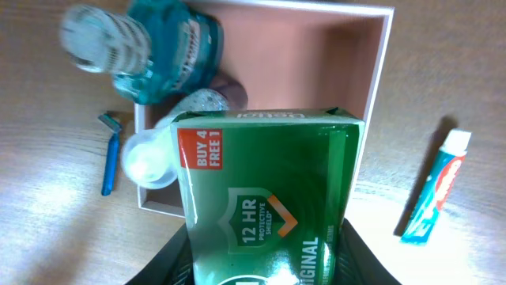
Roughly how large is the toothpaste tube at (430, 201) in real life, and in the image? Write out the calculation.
Actual size: about 14.3 cm
Opposite edges: (413, 243), (462, 129)
Size in pixels = sqrt((462 - 413)^2 + (243 - 129)^2) = 124 px
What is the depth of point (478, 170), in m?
0.28
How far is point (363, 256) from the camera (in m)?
0.06
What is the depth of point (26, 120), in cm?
35.1
